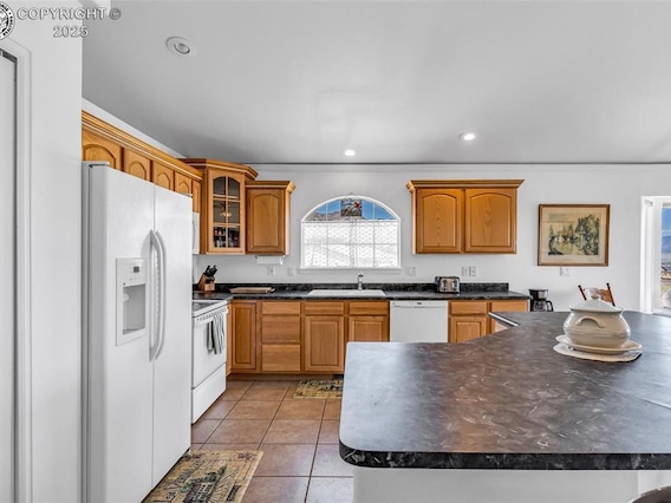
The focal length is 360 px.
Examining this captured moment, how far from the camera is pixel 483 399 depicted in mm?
947

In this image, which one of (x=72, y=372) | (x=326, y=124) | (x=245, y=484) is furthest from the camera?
(x=326, y=124)

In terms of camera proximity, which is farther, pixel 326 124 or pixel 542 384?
pixel 326 124

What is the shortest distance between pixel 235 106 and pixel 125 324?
218cm

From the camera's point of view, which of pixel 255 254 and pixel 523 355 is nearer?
pixel 523 355

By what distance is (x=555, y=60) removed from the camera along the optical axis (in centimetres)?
267

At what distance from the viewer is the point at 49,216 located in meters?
1.51

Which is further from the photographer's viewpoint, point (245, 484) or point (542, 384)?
point (245, 484)

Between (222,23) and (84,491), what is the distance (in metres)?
2.73

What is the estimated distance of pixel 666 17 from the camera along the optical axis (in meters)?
2.30

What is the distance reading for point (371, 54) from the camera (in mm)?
2617

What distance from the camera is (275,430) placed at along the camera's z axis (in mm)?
2751

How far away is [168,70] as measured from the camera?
283 cm

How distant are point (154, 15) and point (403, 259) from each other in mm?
3243

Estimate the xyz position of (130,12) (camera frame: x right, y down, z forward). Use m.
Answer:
(-1.30, -1.52, 2.35)

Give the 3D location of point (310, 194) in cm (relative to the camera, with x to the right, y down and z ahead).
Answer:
(-30, -70, 444)

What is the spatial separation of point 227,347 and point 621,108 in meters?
4.38

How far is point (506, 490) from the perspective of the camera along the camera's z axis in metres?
0.79

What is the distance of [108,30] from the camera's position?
2467mm

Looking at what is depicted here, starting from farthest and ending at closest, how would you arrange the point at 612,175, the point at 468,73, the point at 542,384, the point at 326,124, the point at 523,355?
the point at 612,175, the point at 326,124, the point at 468,73, the point at 523,355, the point at 542,384

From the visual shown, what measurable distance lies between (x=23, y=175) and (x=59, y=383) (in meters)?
0.84

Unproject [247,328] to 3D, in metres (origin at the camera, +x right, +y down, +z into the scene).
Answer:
(-0.90, 0.80, 3.79)

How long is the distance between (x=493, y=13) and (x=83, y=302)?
287 centimetres
